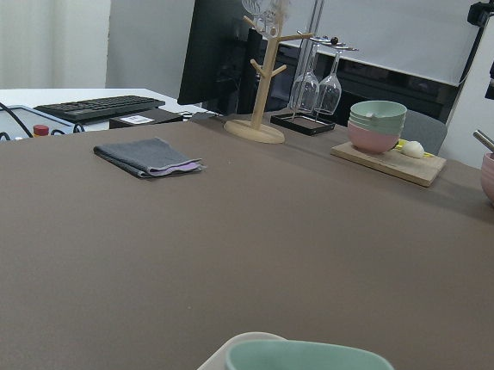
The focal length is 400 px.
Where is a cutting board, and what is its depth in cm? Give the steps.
Position in the image: (422, 171)
Opposite edges: (332, 154), (438, 172)
Size in the image = √((438 - 332)² + (172 - 154)²) = 108 px
Real size ≈ 25.9 cm
Depth = focal length × real size / size in the image = 400 × 25.9 / 108 = 95.9 cm
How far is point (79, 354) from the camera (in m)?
0.270
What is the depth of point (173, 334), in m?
0.307
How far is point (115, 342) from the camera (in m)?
0.288
